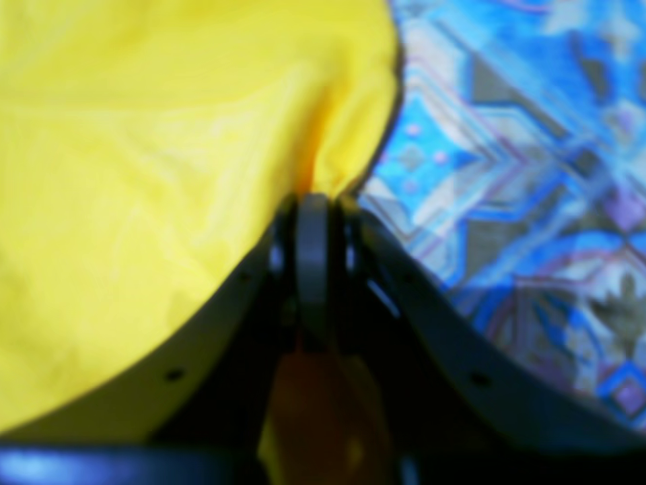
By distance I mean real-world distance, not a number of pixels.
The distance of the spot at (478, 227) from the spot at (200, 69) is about 0.11 meters.
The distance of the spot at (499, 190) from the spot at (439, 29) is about 0.06 meters.
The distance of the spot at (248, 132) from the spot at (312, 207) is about 0.04 meters.
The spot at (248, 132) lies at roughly 0.12 meters from the camera.
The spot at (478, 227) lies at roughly 0.11 meters from the camera.
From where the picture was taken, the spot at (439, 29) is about 0.12 meters away.
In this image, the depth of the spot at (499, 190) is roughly 0.11 meters.
